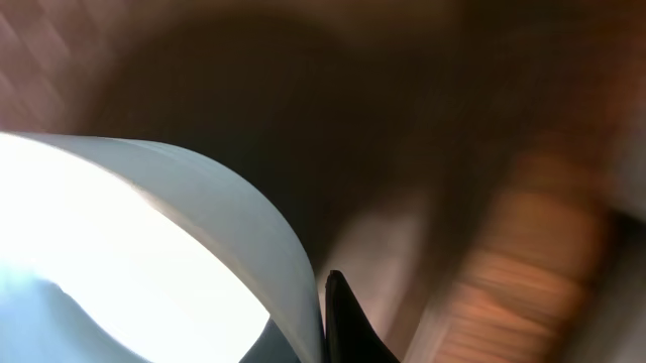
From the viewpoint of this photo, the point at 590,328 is 117 mm away.
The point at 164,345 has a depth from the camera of 114 mm.
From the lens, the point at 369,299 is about 118 mm away.
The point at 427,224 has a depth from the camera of 110 mm.
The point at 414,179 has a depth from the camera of 107 mm.
